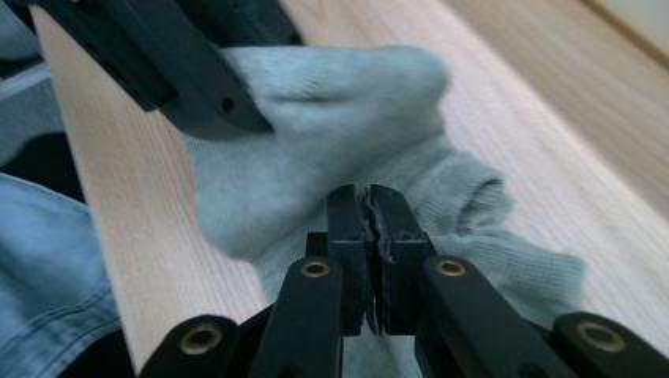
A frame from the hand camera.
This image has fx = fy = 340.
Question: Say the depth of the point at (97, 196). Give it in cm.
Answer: In this image, the depth of the point at (97, 196) is roughly 13.9 cm.

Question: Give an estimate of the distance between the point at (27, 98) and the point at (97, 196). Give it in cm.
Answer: The point at (97, 196) lies at a distance from the point at (27, 98) of about 107.6 cm.

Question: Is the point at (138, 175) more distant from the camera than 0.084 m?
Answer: Yes.

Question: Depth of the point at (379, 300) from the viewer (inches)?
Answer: In this image, the depth of the point at (379, 300) is roughly 2.8 in.

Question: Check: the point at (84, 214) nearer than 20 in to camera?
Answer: Yes.

